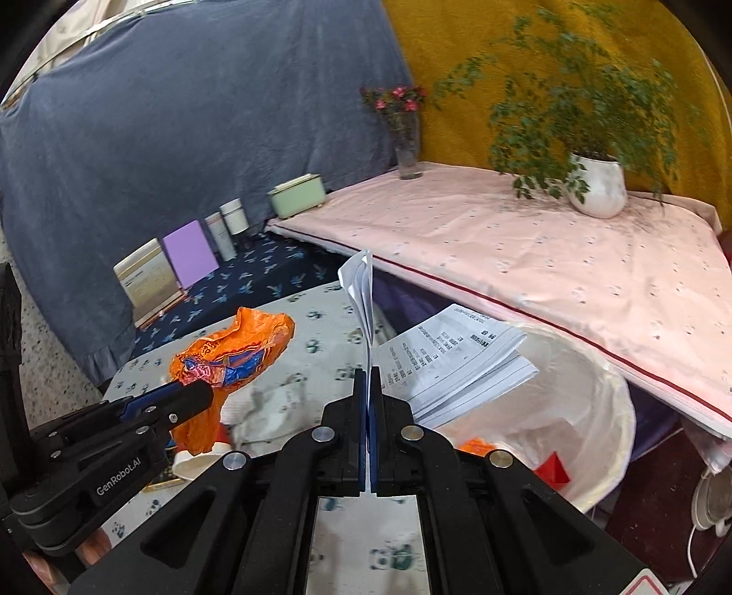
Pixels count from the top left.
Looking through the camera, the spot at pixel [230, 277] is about 82.7 centimetres away.
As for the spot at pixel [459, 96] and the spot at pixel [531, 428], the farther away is the spot at pixel [459, 96].
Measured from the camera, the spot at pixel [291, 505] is 5.1 centimetres away.
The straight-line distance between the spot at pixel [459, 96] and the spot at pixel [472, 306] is 85.5 centimetres.
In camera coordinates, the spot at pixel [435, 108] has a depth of 87.9 centimetres.
